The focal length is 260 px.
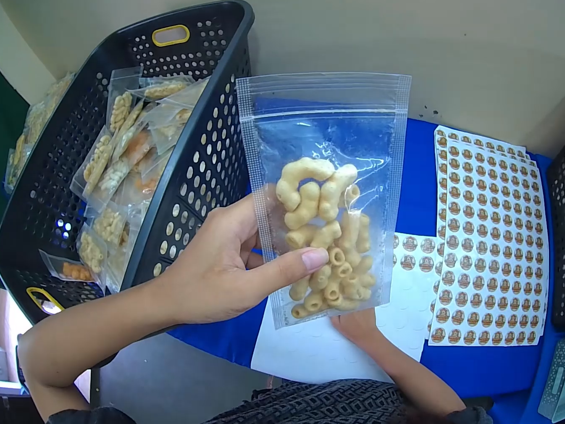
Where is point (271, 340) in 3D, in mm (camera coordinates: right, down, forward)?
(-24, 243, 446)

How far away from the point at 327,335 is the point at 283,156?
0.40 metres

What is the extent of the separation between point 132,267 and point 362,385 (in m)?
0.37

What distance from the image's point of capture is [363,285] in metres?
0.17

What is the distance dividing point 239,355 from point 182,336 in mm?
136

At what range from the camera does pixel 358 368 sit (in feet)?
1.30

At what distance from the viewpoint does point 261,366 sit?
0.43m

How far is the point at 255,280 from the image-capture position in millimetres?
137

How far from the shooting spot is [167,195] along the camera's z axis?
22.8cm

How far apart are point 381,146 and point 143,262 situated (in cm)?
20.8

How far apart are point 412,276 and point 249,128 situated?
443mm

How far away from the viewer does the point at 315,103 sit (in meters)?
0.13

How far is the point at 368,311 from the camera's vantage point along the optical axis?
42.1cm

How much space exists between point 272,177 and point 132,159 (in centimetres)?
43.8

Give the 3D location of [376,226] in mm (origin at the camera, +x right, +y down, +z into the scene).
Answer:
(62, 10, 163)

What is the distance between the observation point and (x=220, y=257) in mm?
140

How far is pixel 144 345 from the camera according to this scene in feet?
3.89

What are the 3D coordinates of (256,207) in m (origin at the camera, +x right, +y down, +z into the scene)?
(-0.015, -0.003, 0.150)
